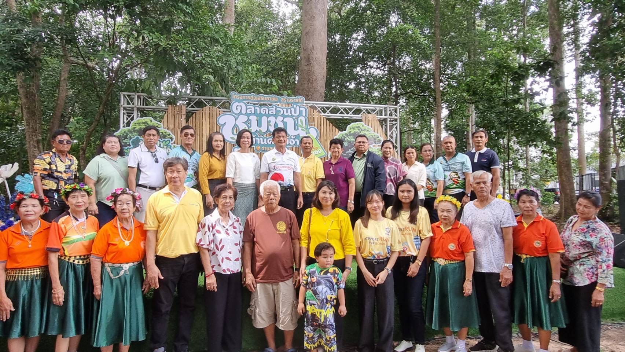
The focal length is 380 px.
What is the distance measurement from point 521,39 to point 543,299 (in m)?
5.96

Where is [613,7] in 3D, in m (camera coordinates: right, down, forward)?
(5.08, -2.85, 6.39)

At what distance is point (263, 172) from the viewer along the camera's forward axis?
14.0 feet

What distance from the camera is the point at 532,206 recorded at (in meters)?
3.28

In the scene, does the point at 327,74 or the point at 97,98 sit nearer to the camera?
the point at 97,98

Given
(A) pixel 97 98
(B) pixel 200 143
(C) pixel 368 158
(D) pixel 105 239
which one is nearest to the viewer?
(D) pixel 105 239

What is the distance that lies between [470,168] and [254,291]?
292 cm

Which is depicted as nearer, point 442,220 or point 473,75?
point 442,220

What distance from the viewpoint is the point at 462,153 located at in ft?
14.9

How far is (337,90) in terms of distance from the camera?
13.0 m

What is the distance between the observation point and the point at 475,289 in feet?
11.2

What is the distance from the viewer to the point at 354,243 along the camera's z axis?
327 centimetres

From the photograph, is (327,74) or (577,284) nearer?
(577,284)

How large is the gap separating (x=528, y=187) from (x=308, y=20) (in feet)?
21.3

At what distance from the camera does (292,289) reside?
3.22m

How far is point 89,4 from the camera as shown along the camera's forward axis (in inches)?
235

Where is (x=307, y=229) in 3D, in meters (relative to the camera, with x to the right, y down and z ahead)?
(-0.05, 0.46, 3.28)

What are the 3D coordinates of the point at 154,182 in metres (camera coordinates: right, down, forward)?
(-1.70, 0.07, 4.09)

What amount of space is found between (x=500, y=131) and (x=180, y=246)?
645cm

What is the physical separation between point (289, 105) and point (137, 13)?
9.14 feet

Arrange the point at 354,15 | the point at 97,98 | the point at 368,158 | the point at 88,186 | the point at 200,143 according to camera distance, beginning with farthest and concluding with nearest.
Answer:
the point at 354,15
the point at 97,98
the point at 200,143
the point at 368,158
the point at 88,186

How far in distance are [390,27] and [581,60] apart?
5415 mm

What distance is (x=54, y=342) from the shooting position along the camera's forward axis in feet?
10.8
